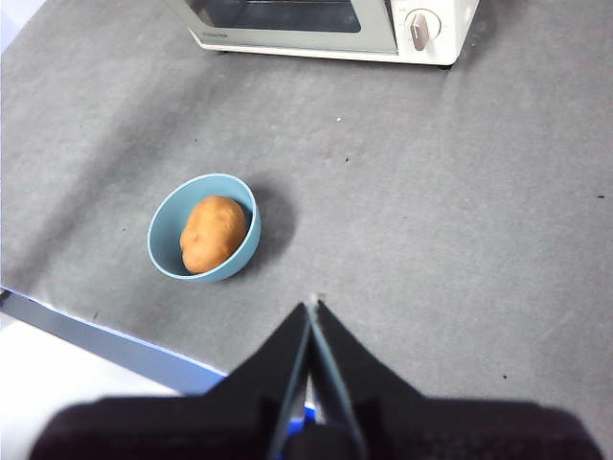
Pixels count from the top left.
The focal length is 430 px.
the blue bowl at (158, 250) depth (cm) ... 44.4
far object the spot at (544, 168) vs the spot at (78, 436) ... spot at (544, 168)
the potato at (213, 233) depth (from camera) (cm) ... 42.3
the spot at (519, 322) depth (from camera) (cm) ... 36.1
